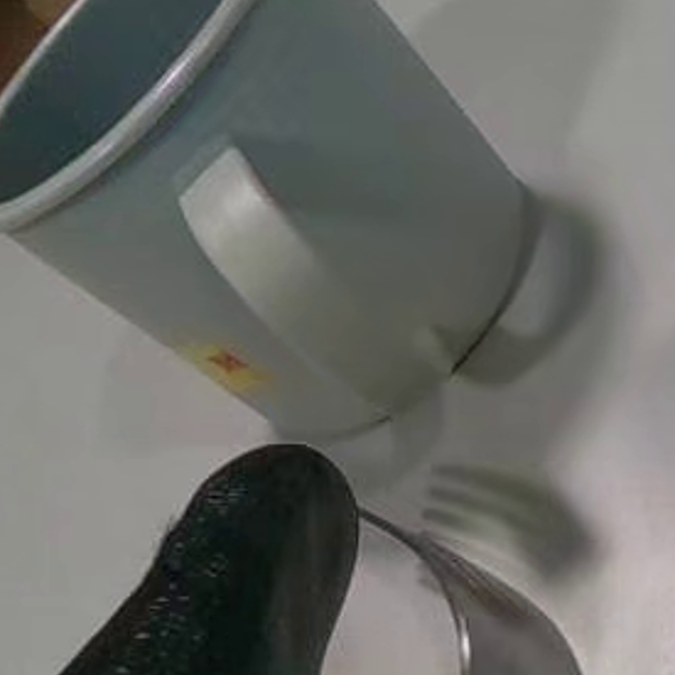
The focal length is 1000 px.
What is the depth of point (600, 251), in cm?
21.1
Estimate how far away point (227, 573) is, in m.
0.074
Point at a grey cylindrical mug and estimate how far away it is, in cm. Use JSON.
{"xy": [227, 148], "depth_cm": 16.8}
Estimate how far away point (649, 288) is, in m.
0.198
